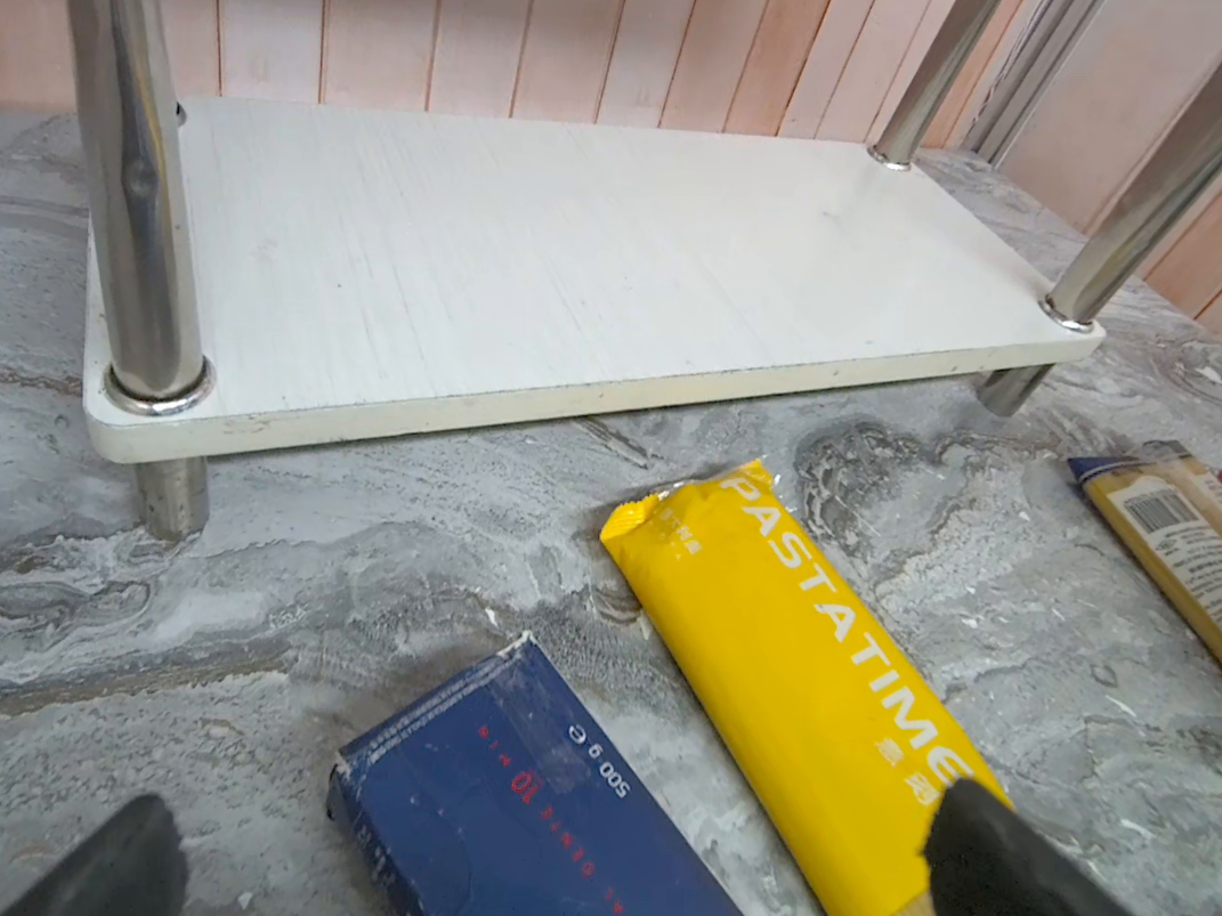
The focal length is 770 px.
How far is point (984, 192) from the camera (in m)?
0.74
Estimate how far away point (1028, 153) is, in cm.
80.8
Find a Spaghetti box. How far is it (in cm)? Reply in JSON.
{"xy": [533, 866], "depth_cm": 19.6}
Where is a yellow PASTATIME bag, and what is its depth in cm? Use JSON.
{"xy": [844, 743], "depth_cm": 25.6}
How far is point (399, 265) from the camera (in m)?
0.31
